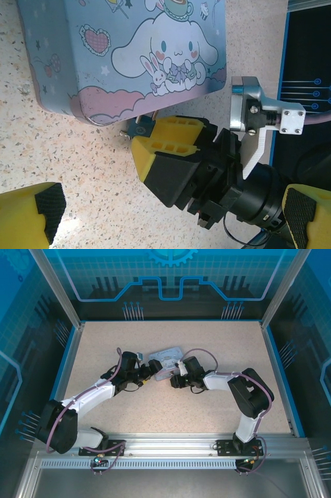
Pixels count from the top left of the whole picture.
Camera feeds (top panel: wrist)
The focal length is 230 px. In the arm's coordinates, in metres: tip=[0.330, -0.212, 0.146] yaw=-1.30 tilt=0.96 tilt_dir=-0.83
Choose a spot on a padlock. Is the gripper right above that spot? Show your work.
Padlock: pixel (139, 128)
Spot straight below the gripper: (40, 146)
Gap right in the picture ≈ 0.088 m
Gap up in the picture ≈ 0.005 m
Picture right, in the arm's axes = (cos(yaw), sin(yaw)) = (cos(-1.30), sin(-1.30)) = (0.267, -0.964)
Picture up, in the arm's axes = (-sin(yaw), cos(yaw)) = (0.964, 0.267)
Move = gap right × picture right + gap up × picture up = 0.088 × (0.267, -0.964) + 0.005 × (0.964, 0.267) = (0.028, -0.083) m
Target = tip + move = (0.330, -0.212) + (0.028, -0.083) = (0.358, -0.295) m
Length of the move = √(0.028² + (-0.083)²) = 0.088 m
Lined up (within 0.02 m)? 0.088 ≥ 0.02, so no
